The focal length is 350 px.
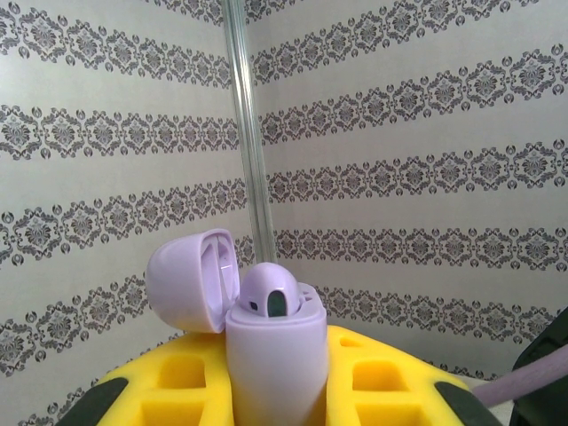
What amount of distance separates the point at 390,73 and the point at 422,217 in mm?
268

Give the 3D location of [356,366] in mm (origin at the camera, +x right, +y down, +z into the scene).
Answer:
(15, 28, 65)

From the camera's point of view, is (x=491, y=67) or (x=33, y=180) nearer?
(x=33, y=180)

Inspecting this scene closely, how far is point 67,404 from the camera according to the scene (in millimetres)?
488

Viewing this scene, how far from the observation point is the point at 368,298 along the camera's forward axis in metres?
0.731

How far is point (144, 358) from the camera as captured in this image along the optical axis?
0.229ft

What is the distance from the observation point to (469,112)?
564 mm

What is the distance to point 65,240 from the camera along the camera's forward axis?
496mm

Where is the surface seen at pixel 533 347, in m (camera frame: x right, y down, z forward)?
(0.131, 0.067, 0.177)

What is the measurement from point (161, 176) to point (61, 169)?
6.64 inches

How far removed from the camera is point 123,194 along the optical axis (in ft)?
1.874

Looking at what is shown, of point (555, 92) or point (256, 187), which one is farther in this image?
point (256, 187)

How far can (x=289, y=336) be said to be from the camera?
6.0 cm

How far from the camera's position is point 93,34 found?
53.8 centimetres

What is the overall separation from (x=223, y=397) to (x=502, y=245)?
2.106 feet

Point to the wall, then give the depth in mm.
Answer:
(398, 177), 649 mm

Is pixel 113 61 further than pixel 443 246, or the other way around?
pixel 443 246

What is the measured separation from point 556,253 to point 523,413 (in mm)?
476
